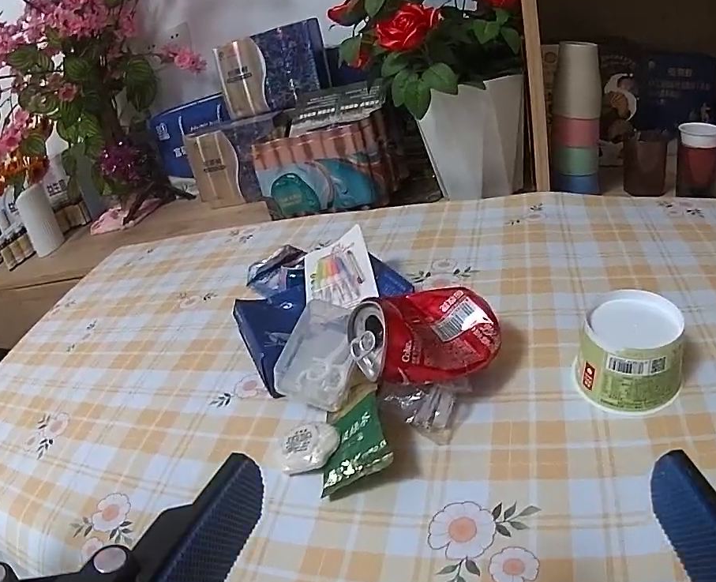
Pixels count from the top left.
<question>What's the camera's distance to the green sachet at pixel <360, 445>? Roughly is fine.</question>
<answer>That's 29 cm.</answer>
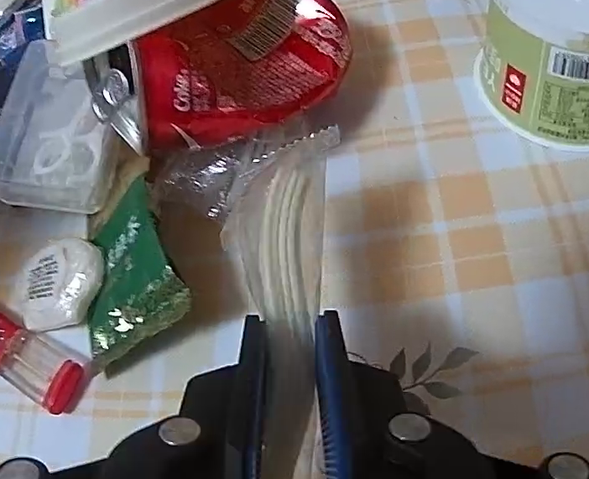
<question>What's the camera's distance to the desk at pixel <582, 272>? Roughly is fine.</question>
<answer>That's 16 cm.</answer>
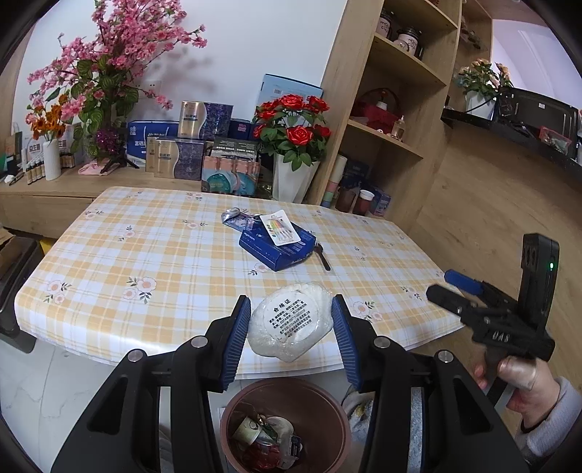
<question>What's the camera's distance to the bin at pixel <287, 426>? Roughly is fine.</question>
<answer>That's 49 cm.</answer>
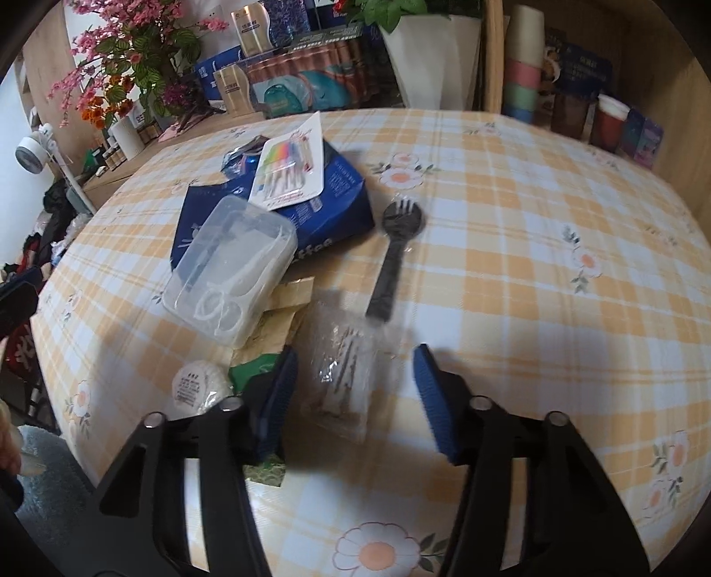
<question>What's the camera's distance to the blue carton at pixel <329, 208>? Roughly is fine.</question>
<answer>That's 17 cm.</answer>
